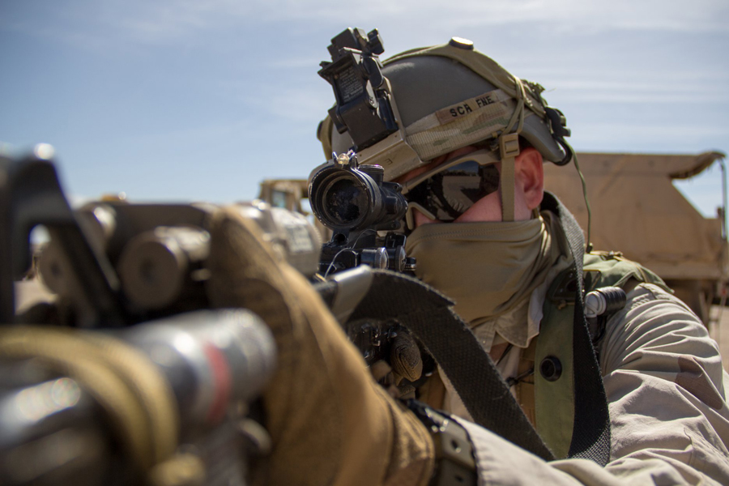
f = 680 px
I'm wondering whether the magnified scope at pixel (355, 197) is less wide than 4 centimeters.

no

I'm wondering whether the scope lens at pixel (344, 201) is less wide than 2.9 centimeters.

no

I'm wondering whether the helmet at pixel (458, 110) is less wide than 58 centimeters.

yes

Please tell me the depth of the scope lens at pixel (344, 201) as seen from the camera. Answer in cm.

Somewhere near 56.8 centimeters.

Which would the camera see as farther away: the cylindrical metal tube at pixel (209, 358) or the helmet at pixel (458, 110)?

The helmet is deeper.

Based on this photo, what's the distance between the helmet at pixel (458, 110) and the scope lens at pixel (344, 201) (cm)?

approx 23.2 centimeters

